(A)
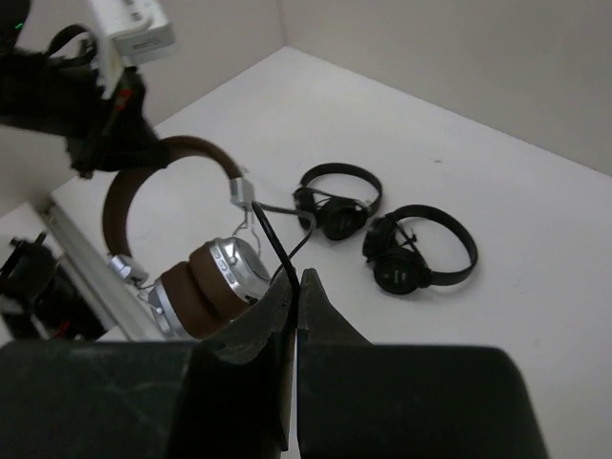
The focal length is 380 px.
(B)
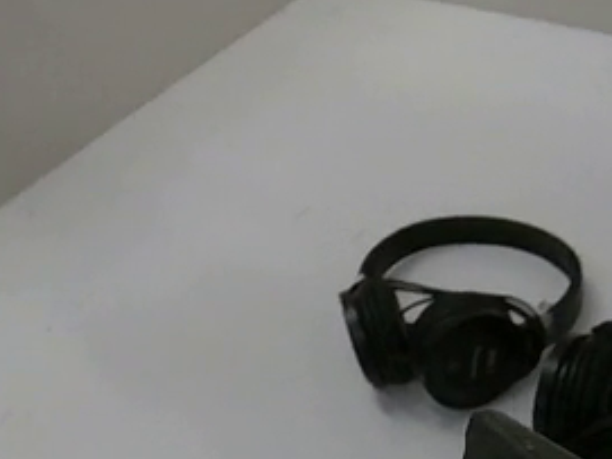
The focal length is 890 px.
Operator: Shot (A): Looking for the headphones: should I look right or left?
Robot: right
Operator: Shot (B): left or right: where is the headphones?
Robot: right
